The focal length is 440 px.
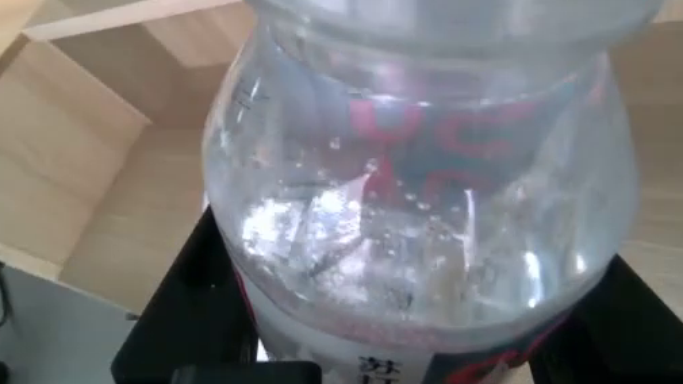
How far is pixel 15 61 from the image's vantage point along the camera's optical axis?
642 mm

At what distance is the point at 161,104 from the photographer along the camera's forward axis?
2.738 feet

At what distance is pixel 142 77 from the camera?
0.804 metres

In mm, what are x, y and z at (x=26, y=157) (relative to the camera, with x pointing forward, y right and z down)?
(676, -506, -55)

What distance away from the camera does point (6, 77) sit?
636 millimetres

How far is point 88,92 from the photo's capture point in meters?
0.734

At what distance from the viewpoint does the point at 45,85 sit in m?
0.683

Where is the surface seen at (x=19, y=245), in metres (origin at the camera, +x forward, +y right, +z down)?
(0.691, -0.523, 0.087)

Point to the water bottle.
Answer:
[429, 188]

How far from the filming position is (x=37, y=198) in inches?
27.60

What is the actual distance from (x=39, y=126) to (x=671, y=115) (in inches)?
33.57

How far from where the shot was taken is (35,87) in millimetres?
672
